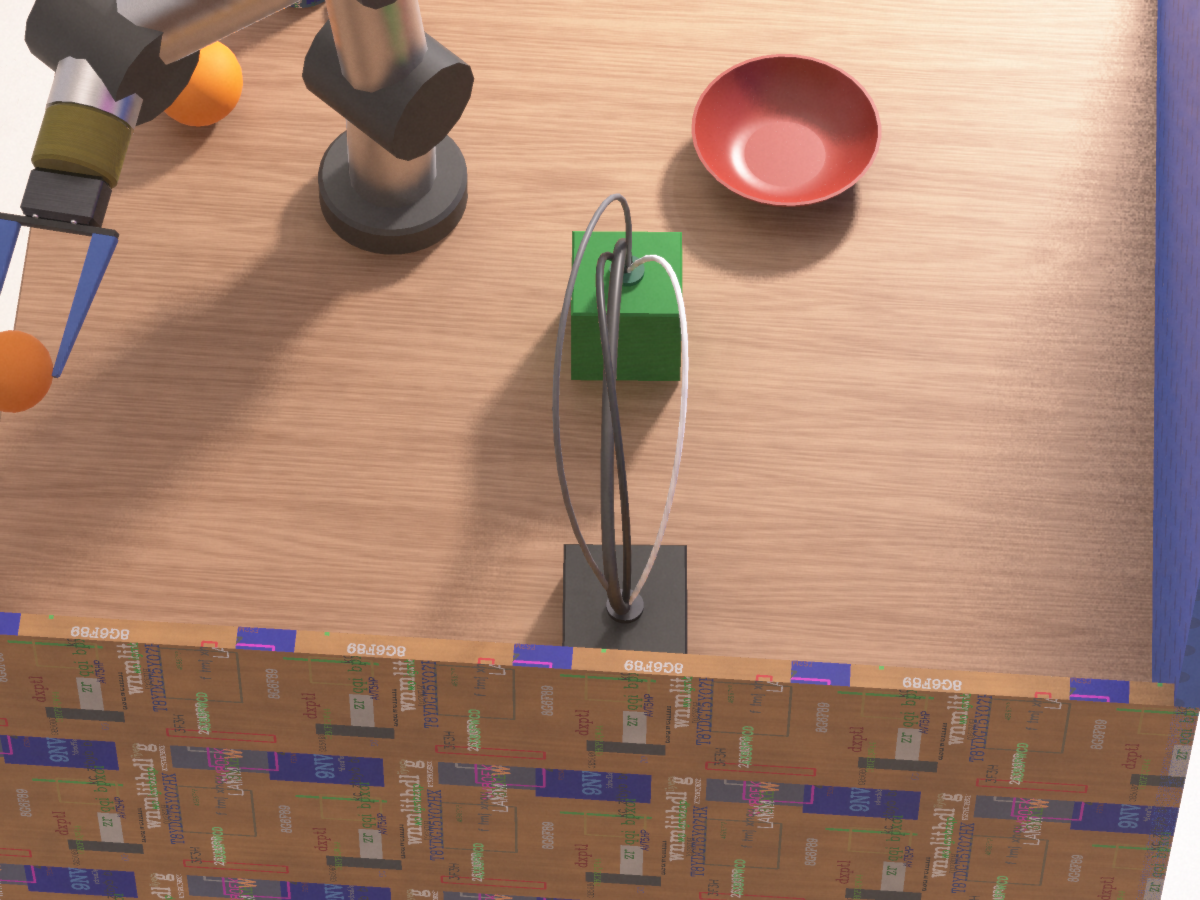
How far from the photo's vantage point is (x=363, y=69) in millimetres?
4104

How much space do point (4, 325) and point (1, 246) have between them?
1334mm

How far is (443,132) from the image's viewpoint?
4196mm

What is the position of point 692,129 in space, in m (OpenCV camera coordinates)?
(0.079, -0.275, 4.311)

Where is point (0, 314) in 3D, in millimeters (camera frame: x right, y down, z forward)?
(-640, -145, 5363)

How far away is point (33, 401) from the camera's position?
3.98 m

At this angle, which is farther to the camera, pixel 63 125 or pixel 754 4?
pixel 754 4

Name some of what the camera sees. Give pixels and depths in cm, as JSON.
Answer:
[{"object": "bowl", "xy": [786, 130], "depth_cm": 435.6}]

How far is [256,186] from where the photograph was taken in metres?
4.32

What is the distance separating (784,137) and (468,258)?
0.30 meters

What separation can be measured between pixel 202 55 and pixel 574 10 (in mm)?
344

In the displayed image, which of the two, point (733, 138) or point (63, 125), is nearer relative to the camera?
point (63, 125)

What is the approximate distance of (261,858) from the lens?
4.13 metres

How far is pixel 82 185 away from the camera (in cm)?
402.1

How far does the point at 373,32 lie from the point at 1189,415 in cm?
73.5

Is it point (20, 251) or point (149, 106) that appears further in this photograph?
point (20, 251)

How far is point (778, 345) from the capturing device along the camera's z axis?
166.75 inches

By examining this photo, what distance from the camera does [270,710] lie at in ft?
12.88
